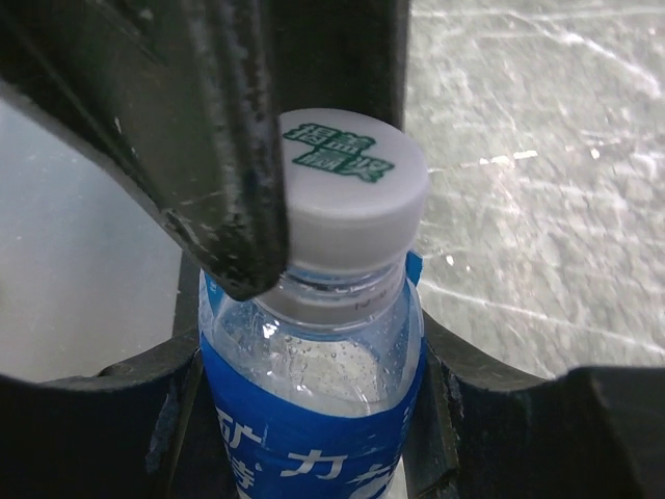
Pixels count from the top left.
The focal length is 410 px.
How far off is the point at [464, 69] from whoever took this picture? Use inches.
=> roughly 15.2 inches
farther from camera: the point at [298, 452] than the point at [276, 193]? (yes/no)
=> yes
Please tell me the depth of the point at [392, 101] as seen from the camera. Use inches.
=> roughly 2.8 inches
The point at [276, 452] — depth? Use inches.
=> roughly 3.2 inches
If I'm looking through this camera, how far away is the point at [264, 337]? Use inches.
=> roughly 3.1 inches
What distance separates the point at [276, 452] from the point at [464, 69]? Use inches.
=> roughly 15.5 inches
